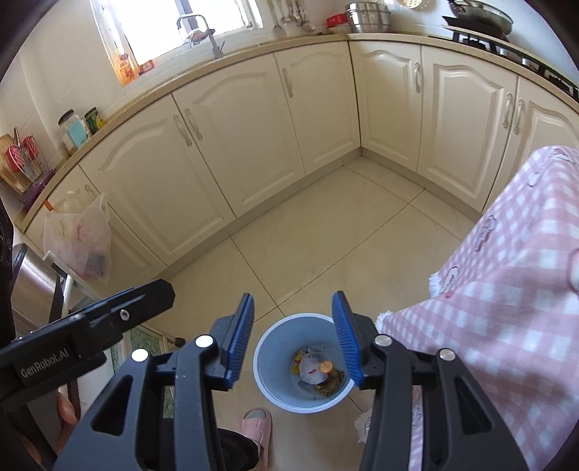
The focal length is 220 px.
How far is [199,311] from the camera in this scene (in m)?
0.876

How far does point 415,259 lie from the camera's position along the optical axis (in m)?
0.796

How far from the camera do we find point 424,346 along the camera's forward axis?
0.180 meters

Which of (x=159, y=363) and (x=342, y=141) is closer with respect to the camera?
(x=159, y=363)

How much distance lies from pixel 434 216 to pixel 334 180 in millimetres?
573

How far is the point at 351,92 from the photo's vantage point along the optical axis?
3.105 feet

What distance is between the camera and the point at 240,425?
0.531 m

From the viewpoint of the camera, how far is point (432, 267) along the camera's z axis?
0.756m

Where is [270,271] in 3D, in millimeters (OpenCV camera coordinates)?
(-86, 120, 922)

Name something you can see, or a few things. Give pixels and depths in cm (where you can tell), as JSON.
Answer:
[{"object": "blue bin", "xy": [303, 357], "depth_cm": 61.9}, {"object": "pink checked tablecloth", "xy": [507, 290]}]

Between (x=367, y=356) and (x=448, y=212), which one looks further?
(x=448, y=212)

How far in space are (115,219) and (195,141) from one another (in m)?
0.449

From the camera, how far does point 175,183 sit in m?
0.773

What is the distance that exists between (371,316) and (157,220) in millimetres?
914

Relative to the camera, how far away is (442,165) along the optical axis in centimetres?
81.4

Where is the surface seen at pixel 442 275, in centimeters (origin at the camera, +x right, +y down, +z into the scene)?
(29.7, 6.4, 36.4)

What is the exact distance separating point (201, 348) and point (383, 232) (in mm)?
954

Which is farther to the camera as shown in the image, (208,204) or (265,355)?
(208,204)
